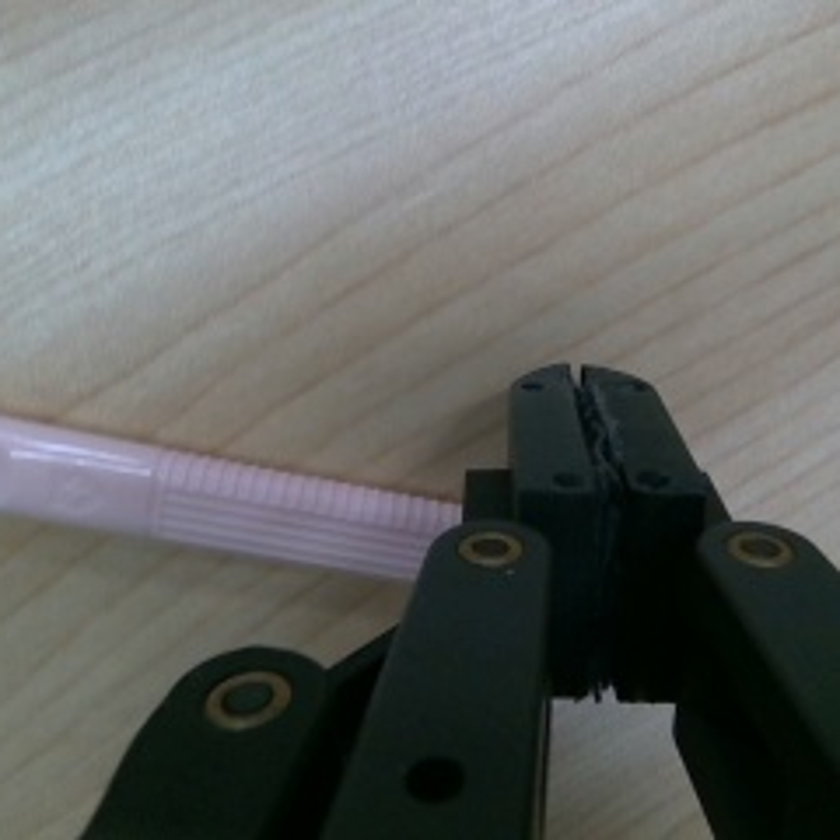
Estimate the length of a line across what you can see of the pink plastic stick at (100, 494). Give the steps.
Actual size ≈ 1.2 cm
Opposite edges: (95, 526), (111, 440)
Size in the image = √((111 - 95)² + (526 - 440)²) = 87 px
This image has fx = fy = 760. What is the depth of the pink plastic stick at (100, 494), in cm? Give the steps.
Distance from the camera = focal length · actual size / size in the image = 760 · 1.2 / 87 = 10.5 cm
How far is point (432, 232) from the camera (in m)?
0.10
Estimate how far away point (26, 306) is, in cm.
9.7
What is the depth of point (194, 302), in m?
0.10
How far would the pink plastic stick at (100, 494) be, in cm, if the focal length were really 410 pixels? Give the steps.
Distance from the camera = focal length · actual size / size in the image = 410 · 1.2 / 87 = 5.7 cm
